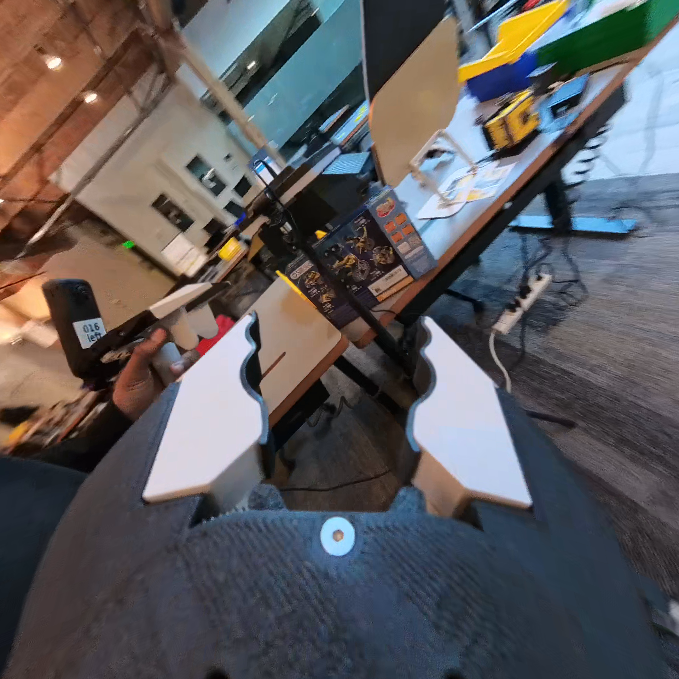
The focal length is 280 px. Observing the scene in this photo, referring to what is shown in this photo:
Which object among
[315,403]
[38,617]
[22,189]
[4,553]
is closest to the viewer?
[38,617]

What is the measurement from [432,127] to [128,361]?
0.94 m

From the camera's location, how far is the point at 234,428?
74mm

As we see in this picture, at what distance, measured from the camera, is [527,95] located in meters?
0.76

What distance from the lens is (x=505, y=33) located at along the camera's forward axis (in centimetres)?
109.8

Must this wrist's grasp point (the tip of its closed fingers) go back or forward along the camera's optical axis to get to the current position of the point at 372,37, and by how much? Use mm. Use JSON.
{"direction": "forward", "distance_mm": 386}

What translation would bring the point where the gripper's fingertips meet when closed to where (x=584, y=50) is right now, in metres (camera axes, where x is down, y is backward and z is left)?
(-0.797, -0.646, -0.686)

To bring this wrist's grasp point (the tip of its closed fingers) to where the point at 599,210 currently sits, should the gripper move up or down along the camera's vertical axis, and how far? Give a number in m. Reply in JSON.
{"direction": "up", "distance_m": 0.590}

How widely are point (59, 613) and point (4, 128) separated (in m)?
6.42

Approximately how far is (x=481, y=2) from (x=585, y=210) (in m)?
3.57

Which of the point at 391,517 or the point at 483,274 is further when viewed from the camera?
the point at 483,274

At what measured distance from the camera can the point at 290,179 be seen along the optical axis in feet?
1.71

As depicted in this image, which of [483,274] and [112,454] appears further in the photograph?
[483,274]

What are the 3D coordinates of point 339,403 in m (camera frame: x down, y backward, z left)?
(0.380, -1.687, -0.001)

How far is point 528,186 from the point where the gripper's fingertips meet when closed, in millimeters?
945

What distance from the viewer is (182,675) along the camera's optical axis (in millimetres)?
37

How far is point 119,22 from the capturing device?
3.82 metres

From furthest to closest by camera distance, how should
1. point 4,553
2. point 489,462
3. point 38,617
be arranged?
point 4,553 → point 489,462 → point 38,617

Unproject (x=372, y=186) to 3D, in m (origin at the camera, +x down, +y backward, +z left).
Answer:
(-0.569, -1.057, -0.123)

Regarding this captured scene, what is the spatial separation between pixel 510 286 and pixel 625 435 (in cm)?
79.0

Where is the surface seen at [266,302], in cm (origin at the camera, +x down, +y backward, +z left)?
(-15.9, -122.8, 31.5)

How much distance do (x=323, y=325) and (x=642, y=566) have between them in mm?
979

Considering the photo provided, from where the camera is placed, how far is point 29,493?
1.146 ft

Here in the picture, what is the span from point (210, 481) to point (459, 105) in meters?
1.77

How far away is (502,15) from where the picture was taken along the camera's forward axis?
10.798ft

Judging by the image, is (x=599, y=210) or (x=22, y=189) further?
(x=22, y=189)

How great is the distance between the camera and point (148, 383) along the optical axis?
1.057ft
